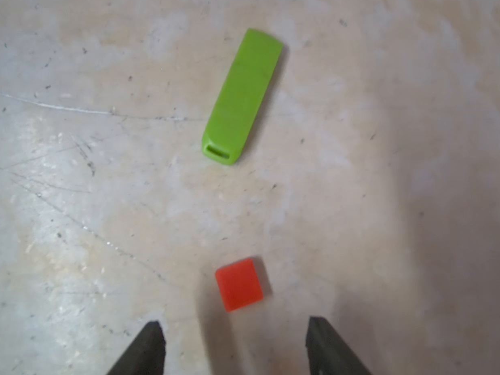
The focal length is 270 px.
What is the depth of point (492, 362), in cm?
12.3
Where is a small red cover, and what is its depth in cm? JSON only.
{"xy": [237, 277], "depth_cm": 11.7}
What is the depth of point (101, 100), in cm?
12.7
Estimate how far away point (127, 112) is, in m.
0.127
